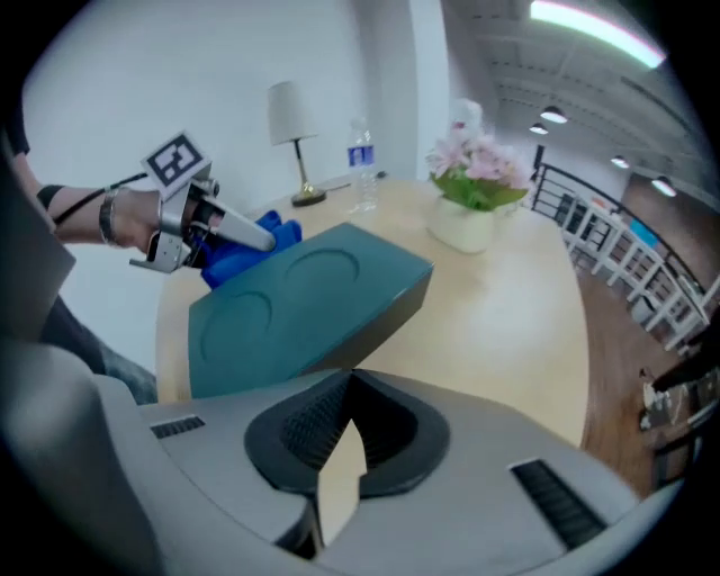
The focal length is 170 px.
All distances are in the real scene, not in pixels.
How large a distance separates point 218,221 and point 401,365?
255 millimetres

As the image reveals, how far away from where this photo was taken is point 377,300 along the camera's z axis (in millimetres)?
140

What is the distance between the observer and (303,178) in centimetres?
50.8

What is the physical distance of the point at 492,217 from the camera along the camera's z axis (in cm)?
23.6

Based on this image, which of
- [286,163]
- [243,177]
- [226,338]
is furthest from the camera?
[286,163]

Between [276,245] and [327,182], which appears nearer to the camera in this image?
[276,245]

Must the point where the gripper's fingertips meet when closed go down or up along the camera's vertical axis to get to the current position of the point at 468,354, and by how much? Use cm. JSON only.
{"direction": "down", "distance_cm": 2.3}

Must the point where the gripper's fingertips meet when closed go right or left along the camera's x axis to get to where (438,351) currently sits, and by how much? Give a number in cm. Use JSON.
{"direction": "right", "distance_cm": 9.7}

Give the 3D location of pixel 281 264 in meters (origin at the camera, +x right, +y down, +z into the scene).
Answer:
(-0.086, -0.024, 0.186)

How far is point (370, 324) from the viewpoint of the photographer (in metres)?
0.134

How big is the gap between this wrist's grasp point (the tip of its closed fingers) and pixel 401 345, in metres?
0.093

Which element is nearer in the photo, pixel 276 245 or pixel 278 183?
pixel 276 245

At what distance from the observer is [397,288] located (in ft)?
0.482

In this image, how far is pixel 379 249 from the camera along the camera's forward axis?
0.617ft

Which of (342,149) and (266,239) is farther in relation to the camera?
(342,149)

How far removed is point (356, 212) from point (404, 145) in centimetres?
83.7

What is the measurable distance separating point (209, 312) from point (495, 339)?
326mm

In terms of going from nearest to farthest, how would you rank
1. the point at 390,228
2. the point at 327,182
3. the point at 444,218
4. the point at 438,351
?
the point at 438,351
the point at 444,218
the point at 390,228
the point at 327,182

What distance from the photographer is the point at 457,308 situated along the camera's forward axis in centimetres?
20.2

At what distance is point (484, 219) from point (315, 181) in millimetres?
803

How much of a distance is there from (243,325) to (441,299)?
9.14 inches

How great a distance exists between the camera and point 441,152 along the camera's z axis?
0.651ft

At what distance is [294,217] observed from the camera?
1.560ft

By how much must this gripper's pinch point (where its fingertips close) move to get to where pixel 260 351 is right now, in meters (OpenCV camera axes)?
(-0.068, -0.001, 0.011)

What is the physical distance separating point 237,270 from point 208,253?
0.047 m

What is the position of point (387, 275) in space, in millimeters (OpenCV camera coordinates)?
(30, -10, 159)

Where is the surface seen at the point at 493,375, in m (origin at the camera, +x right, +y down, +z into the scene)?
(0.145, 0.095, 0.138)
